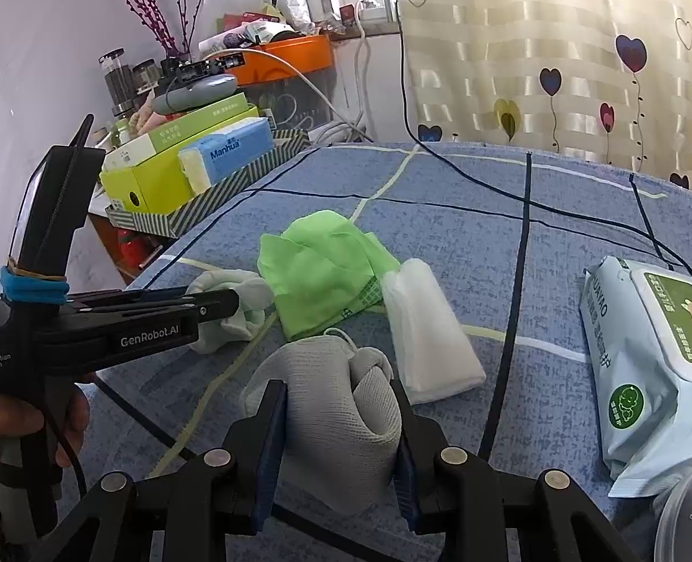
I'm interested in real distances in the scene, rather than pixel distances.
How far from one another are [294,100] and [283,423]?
0.703m

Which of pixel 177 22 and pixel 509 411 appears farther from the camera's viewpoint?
pixel 177 22

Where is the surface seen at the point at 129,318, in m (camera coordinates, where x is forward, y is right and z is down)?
(0.131, -0.094, 0.015)

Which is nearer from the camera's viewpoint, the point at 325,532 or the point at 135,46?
the point at 325,532

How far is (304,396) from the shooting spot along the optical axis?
3.91 inches

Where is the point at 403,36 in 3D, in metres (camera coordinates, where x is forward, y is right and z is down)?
(0.466, 0.099, -0.403)

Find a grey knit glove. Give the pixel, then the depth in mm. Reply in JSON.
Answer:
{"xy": [338, 422], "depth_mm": 90}

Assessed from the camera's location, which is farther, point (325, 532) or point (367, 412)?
point (325, 532)

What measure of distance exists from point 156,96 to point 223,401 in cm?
54.1

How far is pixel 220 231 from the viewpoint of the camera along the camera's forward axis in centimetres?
37.5

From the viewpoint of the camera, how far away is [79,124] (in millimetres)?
727

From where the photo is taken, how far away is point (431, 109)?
21.03 inches

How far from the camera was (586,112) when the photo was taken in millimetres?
409

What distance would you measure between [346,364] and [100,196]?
914mm

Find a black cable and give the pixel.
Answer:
(502, 191)

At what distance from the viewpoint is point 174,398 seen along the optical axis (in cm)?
20.9

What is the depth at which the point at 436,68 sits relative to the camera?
47.5 centimetres

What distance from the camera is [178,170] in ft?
1.502

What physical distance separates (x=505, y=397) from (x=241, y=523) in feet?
0.554
